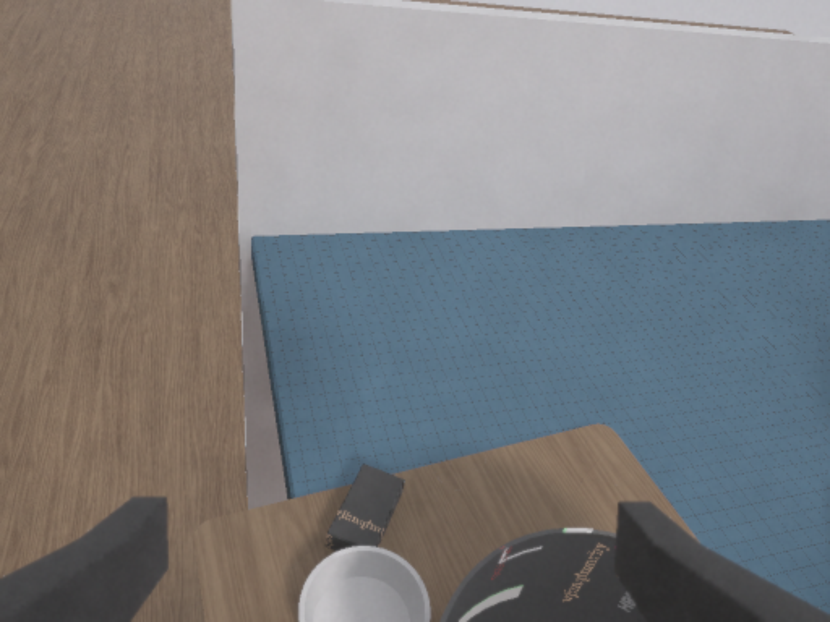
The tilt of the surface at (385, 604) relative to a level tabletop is 0 degrees.
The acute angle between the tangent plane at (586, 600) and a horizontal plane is 87 degrees.
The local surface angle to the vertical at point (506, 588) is 2 degrees.
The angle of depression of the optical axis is 39 degrees.
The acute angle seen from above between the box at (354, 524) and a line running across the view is 71 degrees.
